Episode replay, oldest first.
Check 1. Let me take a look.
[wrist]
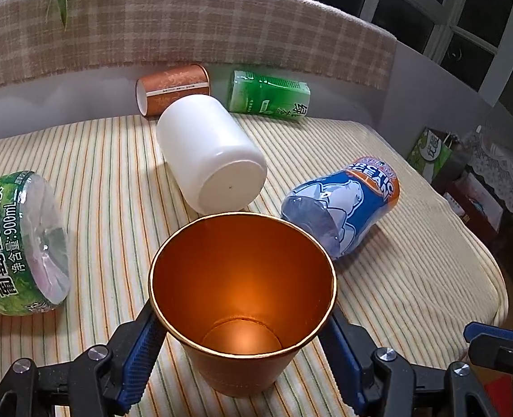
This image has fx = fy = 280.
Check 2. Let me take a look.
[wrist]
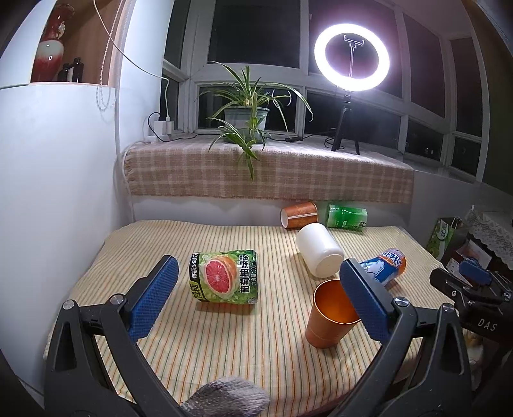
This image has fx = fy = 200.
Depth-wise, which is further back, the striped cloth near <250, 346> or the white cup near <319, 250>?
white cup

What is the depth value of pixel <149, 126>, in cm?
57.4

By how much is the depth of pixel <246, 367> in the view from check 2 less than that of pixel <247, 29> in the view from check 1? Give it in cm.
15.9

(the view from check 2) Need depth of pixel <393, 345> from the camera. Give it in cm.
3.9

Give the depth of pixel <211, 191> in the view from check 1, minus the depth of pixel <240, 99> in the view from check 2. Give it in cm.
-35.1

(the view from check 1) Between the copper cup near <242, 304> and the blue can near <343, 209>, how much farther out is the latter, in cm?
4.5

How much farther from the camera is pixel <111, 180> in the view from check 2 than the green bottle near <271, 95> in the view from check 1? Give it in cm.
7.2

